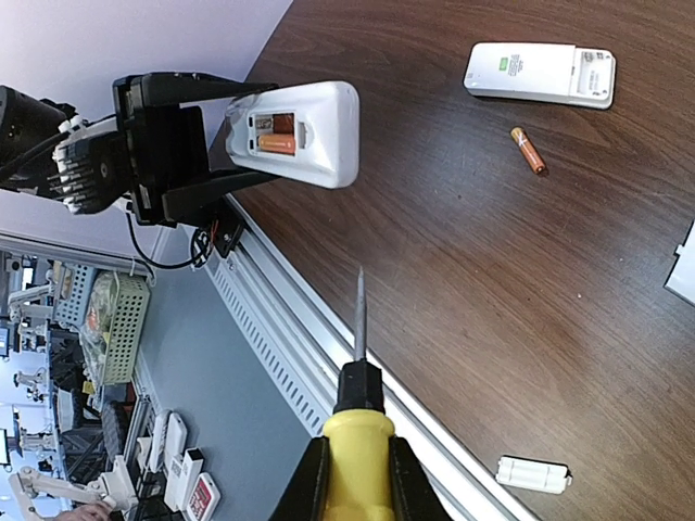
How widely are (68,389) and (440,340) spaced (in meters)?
3.503

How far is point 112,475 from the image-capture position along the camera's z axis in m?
0.704

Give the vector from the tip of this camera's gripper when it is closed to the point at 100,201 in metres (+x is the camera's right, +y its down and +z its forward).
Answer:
(-0.119, -0.081, 0.050)

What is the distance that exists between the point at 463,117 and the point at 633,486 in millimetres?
349

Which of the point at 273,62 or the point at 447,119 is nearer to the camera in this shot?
the point at 447,119

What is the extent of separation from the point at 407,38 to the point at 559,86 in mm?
209

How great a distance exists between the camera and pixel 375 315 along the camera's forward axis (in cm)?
35.5

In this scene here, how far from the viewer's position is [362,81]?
42.0cm

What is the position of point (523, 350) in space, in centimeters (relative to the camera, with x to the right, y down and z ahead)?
(13.2, 7.1, 25.8)

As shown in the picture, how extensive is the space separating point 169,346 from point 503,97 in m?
0.686

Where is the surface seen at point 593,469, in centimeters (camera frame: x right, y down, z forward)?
(17.9, 15.7, 20.1)

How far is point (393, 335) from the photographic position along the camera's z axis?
33.7cm

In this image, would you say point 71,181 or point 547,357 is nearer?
point 71,181

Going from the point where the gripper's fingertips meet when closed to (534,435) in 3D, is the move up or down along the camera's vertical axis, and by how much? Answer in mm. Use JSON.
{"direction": "down", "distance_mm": 82}

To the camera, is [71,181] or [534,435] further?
[534,435]

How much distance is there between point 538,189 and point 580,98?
0.284 feet

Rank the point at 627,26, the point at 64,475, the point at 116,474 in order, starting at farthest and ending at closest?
the point at 64,475
the point at 116,474
the point at 627,26

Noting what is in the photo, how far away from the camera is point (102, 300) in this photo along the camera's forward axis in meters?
0.700

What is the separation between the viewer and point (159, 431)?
0.580m

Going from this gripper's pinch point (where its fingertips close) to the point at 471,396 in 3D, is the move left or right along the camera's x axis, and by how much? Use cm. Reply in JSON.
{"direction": "right", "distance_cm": 9.7}

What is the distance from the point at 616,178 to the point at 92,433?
11.450ft

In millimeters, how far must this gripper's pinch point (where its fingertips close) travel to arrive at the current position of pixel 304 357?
321

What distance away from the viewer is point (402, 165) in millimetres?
362

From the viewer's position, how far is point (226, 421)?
487 mm

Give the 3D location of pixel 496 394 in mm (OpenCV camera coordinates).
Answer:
(115, 109, 265)

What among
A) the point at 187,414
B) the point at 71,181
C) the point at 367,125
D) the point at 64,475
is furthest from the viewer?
the point at 64,475

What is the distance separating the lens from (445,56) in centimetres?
34.6
